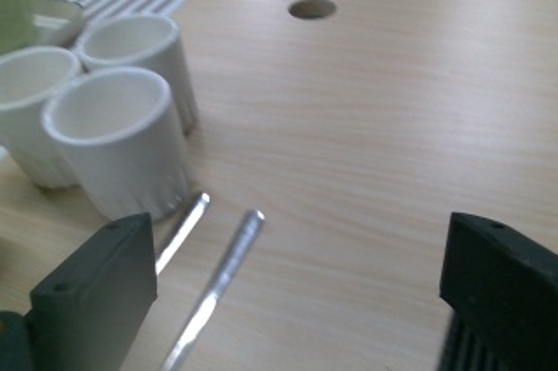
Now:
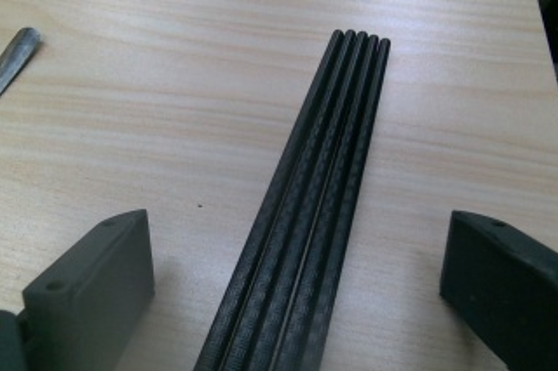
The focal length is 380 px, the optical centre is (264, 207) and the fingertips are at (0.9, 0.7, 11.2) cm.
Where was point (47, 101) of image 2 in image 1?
[272, 269]
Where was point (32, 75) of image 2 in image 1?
[259, 246]
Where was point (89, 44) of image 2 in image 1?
[293, 222]
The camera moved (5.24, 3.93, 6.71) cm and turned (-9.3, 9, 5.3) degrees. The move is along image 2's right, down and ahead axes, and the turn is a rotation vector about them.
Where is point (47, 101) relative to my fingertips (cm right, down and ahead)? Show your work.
In image 1: (272, 269)
Lens distortion: small
With the camera's turn undone = (272, 269) rotated by (9.3, -9, -5.3) degrees = (215, 209)
Disparity in x = 215 - 47 = 168 px
Pixels from centre = 215 - 264 = -49 px
Depth = (focal length × move right - pixels from centre × move ahead) / disparity = (380 × 5.24 - (-49) × 6.71) / 168 = (1991.2 - (-328.79)) / 168 = 2319.99 / 168 = 13.8 cm
Right of the camera = (x - centre x) × depth / focal length = (47 - 264) × 13.8 / 380 = -7.9 cm
Down from the camera = (y - centre y) × depth / focal length = (101 - 207) × 13.8 / 380 = -3.8 cm
Offset = (right, down, depth) - fingertips = (-7.9, -3.8, 13.8) - (0.9, 0.7, 11.2) = (-8.8, -4.5, 2.6) cm
Between the fingers? no
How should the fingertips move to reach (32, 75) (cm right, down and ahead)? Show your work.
In image 1: (259, 246)
Lens distortion: small
With the camera's turn undone = (259, 246) rotated by (9.3, -9, -5.3) degrees = (200, 187)
Disparity in x = 200 - 32 = 168 px
Pixels from centre = 200 - 264 = -64 px
Depth = (focal length × move right - pixels from centre × move ahead) / disparity = (380 × 5.24 - (-64) × 6.71) / 168 = (1991.2 - (-429.44)) / 168 = 2420.64 / 168 = 14.4 cm
Right of the camera = (x - centre x) × depth / focal length = (32 - 264) × 14.4 / 380 = -8.8 cm
Down from the camera = (y - centre y) × depth / focal length = (75 - 207) × 14.4 / 380 = -5.0 cm
Offset = (right, down, depth) - fingertips = (-8.8, -5.0, 14.4) - (0.9, 0.7, 11.2) = (-9.7, -5.7, 3.2) cm
Between the fingers? no
